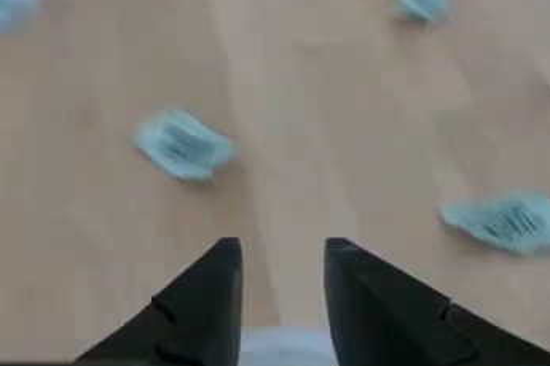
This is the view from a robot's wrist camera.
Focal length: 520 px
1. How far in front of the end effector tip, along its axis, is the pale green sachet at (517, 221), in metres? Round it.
around 0.13 metres
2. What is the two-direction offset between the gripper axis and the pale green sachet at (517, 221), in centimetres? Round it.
right: 13 centimetres and down: 5 centimetres
